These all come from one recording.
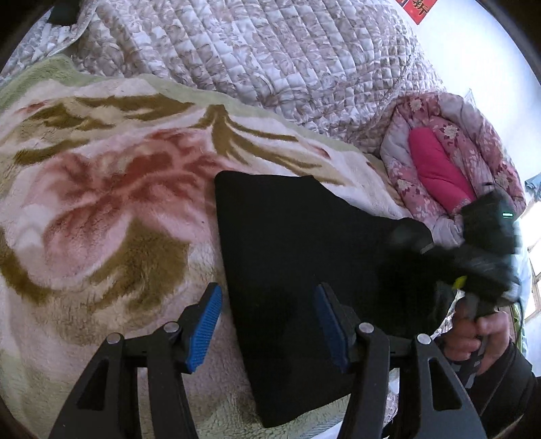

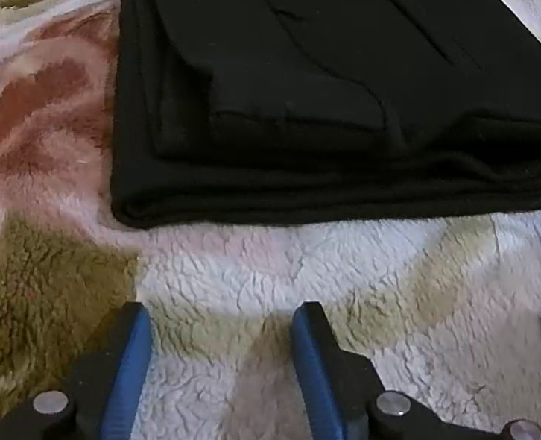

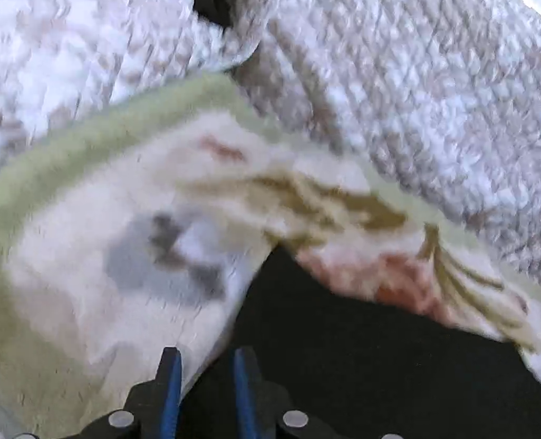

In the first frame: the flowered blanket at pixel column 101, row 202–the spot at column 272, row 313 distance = 155 millimetres.
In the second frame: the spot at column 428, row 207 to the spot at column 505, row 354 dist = 55 millimetres.
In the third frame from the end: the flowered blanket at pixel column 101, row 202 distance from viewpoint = 125 millimetres.
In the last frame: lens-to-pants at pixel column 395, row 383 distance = 188 millimetres.
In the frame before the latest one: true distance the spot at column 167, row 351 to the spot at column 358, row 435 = 58 millimetres.
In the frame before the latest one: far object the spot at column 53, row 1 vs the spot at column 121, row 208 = The spot at column 53, row 1.
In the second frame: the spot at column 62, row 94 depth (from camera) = 161 millimetres.
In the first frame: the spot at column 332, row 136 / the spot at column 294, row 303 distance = 491 millimetres.
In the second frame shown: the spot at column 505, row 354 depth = 123 millimetres.
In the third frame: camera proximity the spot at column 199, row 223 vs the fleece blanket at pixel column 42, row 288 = The fleece blanket at pixel column 42, row 288.
